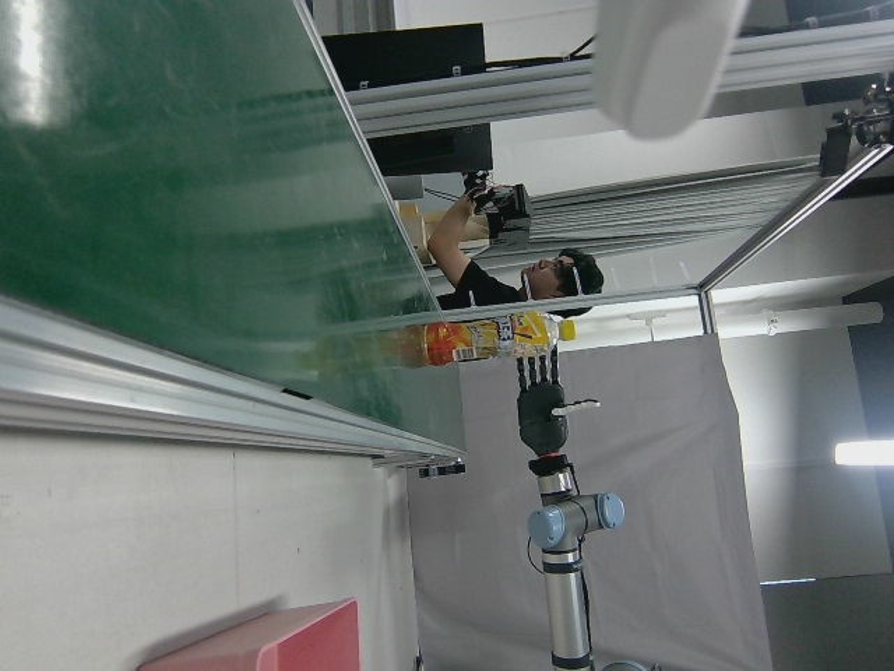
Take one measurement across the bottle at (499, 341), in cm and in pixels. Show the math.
True span: about 5.9 cm
Edge pixels: (498, 318), (500, 356)
Span in the image = sqrt((500 - 498)^2 + (356 - 318)^2) = 38 px
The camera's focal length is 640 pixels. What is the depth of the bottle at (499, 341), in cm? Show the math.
Depth = focal length * true span / span in the image = 640 * 5.9 / 38 = 99.4 cm
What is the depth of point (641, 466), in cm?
178.5
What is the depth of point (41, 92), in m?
0.155
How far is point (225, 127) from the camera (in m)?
0.265
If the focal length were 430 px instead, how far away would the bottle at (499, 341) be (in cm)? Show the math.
Depth = focal length * true span / span in the image = 430 * 5.9 / 38 = 66.8 cm
